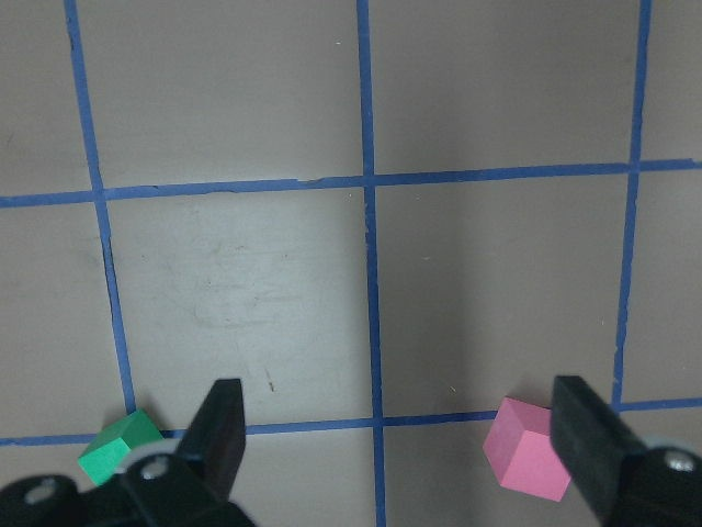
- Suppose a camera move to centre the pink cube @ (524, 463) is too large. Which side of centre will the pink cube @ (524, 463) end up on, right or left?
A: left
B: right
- A
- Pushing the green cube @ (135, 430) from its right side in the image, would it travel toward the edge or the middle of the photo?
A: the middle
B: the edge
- B
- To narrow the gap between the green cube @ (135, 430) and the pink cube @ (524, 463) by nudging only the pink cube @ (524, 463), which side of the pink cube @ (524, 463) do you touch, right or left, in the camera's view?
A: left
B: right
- B
